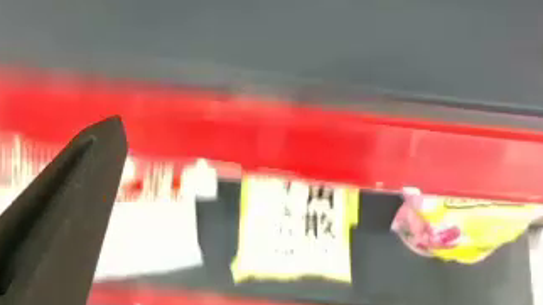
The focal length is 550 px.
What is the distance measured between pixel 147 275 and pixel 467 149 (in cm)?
46.0

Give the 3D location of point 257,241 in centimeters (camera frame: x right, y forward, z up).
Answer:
(-1.4, 61.1, -9.9)

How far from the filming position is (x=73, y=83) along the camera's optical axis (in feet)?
0.808

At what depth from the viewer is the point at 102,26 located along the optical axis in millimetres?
260

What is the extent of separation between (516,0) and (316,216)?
0.399m

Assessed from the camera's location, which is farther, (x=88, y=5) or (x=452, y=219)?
(x=452, y=219)

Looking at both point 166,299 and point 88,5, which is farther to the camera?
point 166,299

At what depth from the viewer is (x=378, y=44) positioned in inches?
9.53

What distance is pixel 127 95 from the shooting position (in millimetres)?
243

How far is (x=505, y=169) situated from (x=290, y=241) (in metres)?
0.386

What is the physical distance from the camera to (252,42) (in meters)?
0.246

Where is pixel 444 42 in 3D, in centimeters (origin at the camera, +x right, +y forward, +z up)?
(7.6, 24.1, 4.8)

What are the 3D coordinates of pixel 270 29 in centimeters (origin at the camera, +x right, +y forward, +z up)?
(0.0, 24.9, 5.5)

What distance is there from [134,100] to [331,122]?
86 mm

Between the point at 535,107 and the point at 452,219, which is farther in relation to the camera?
the point at 452,219

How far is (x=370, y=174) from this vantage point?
0.254m

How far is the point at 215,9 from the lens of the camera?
0.259 m

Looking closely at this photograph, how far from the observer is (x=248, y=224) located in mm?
618

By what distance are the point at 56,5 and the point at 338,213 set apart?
16.58 inches

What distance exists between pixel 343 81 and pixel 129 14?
0.349 feet

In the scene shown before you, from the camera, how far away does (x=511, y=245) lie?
2.049 ft
